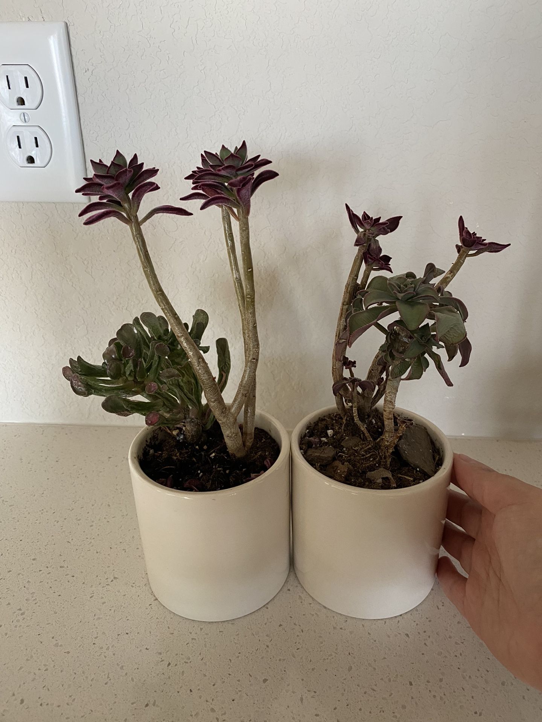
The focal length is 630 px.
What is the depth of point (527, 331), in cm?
48.0
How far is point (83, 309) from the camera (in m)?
0.496
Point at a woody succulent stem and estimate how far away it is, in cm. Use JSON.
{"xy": [190, 348], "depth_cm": 33.5}
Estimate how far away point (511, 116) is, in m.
0.414
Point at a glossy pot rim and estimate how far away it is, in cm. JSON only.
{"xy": [217, 494], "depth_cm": 33.3}
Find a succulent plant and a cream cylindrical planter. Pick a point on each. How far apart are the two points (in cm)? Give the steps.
Succulent plant: at (167, 339), depth ~ 36.9 cm
Cream cylindrical planter: at (367, 535), depth ~ 34.2 cm
Difference across the image ~ 15.5 cm
Depth difference = 36.9 - 34.2 = 2.7 cm
Distance = sqrt(difference across the image**2 + depth difference**2) = sqrt(15.5**2 + 2.7**2) = 15.7 cm
